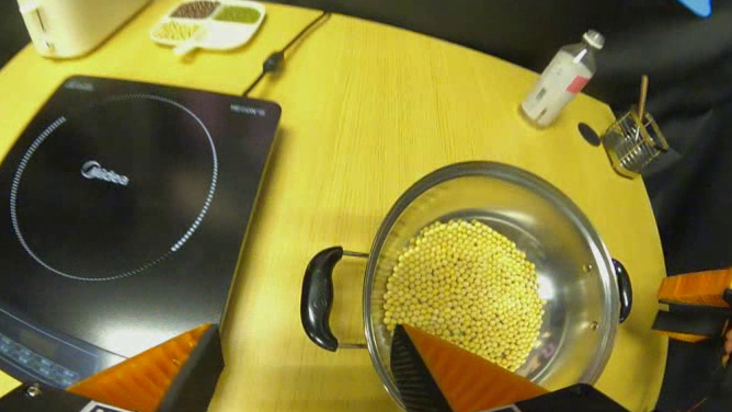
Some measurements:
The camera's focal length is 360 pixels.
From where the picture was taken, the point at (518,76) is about 55.4 cm away.
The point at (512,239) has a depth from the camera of 31.8 cm.
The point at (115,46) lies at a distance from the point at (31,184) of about 30.4 cm.
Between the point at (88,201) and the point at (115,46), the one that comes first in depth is the point at (88,201).
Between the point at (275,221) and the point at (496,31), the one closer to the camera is the point at (275,221).
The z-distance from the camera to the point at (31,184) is 19.1 cm.
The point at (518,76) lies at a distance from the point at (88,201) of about 65.8 cm.
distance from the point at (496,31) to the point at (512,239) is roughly 42.8 cm
